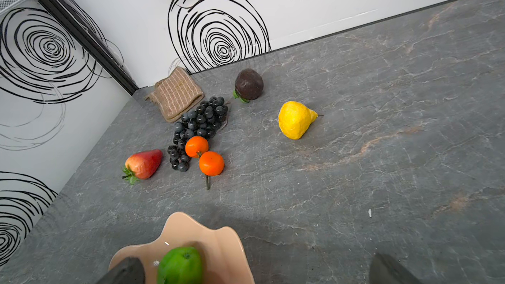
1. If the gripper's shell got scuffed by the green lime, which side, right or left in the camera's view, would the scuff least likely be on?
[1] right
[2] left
[1] right
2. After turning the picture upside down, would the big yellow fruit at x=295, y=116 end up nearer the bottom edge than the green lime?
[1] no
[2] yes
[2] yes
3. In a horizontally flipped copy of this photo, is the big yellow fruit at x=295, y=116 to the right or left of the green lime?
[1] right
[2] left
[2] left
